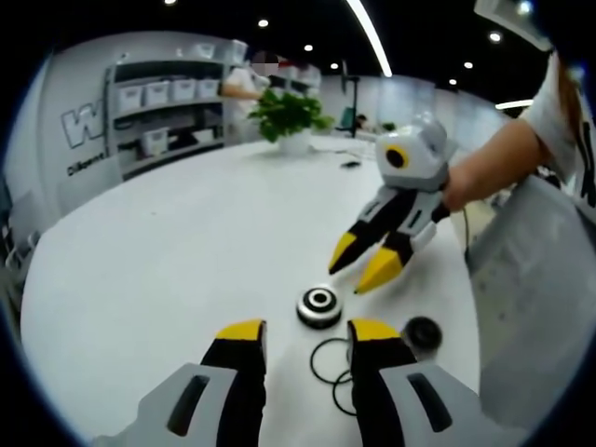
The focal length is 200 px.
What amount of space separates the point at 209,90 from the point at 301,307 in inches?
98.44

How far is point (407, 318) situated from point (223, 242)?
255mm

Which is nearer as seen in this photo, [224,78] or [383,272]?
[383,272]

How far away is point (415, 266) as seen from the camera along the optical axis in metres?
0.23

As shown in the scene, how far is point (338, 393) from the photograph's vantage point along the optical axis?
11.0cm

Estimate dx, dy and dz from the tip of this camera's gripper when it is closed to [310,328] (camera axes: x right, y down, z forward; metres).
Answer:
(0.002, 0.031, 0.048)

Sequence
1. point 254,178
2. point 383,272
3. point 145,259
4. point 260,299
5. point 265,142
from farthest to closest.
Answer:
point 265,142 > point 254,178 > point 145,259 > point 260,299 > point 383,272

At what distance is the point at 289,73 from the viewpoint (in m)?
2.76

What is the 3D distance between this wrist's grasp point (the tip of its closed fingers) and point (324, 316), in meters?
0.05

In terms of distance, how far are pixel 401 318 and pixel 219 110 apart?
3.20 m

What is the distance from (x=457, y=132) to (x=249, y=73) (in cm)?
487.4

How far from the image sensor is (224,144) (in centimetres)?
221.6

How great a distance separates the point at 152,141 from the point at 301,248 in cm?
230.4

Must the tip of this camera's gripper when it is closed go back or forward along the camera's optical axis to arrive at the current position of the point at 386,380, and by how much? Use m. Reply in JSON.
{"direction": "back", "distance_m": 0.068}

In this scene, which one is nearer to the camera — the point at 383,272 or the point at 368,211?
the point at 383,272

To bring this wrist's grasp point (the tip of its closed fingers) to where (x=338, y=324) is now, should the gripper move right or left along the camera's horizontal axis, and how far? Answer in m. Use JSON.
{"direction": "right", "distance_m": 0.028}

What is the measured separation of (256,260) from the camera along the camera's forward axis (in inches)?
9.55

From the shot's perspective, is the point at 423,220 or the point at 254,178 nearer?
the point at 423,220

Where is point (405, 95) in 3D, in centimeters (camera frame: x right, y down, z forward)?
(251.3, -333.3, 362.0)

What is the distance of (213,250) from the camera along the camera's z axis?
0.26 metres

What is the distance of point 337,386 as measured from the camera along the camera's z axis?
115 millimetres

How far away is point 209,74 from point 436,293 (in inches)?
120.34

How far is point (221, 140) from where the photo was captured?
2.21m

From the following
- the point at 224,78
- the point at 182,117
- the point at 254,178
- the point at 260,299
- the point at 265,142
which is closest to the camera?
the point at 260,299

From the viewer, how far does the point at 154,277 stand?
198 mm

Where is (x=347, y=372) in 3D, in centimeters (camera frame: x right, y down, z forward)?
(3.5, 11.4, 12.5)

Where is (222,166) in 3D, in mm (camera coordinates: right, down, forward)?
(-318, -245, 693)
